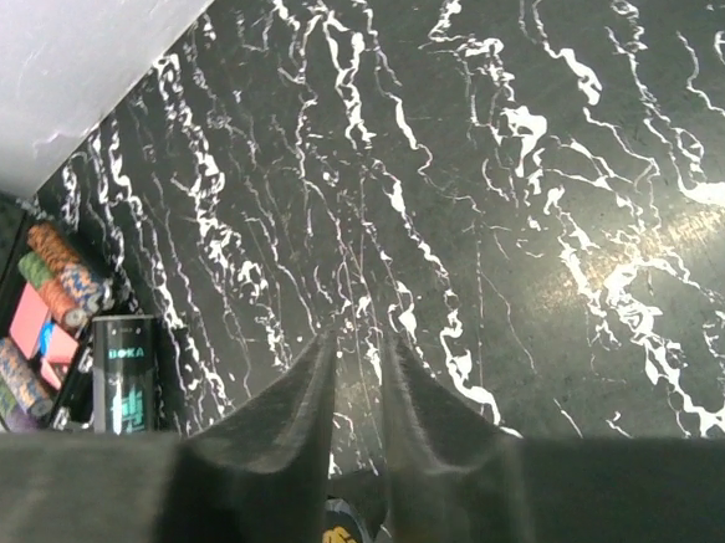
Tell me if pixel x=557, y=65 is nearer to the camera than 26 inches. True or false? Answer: true
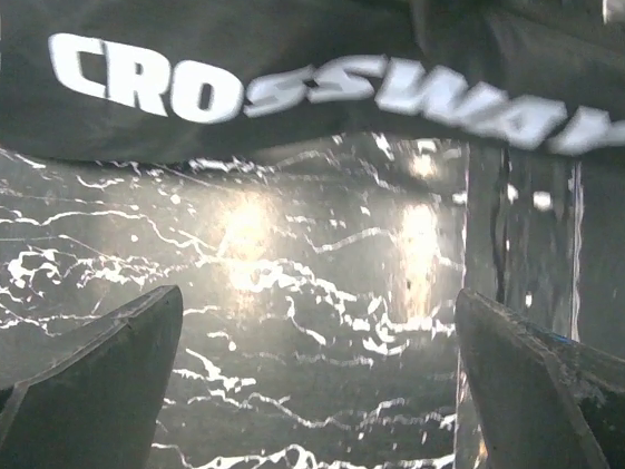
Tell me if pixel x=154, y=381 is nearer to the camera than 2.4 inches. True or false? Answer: false
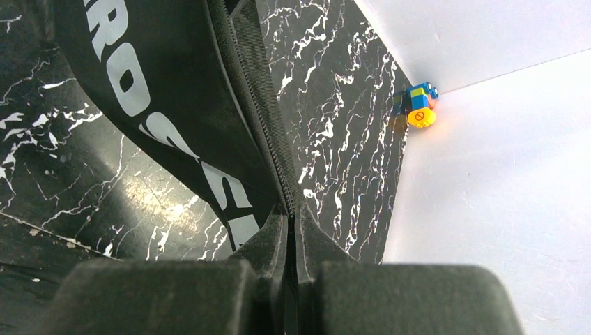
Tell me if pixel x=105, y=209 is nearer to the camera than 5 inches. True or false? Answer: false
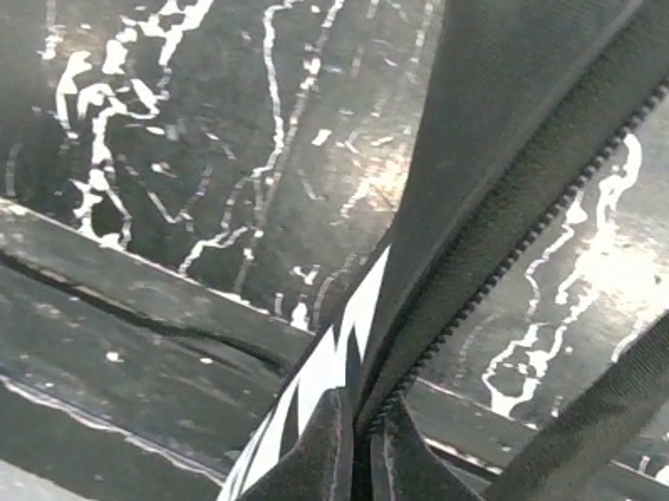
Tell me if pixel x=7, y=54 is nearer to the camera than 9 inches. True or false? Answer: false
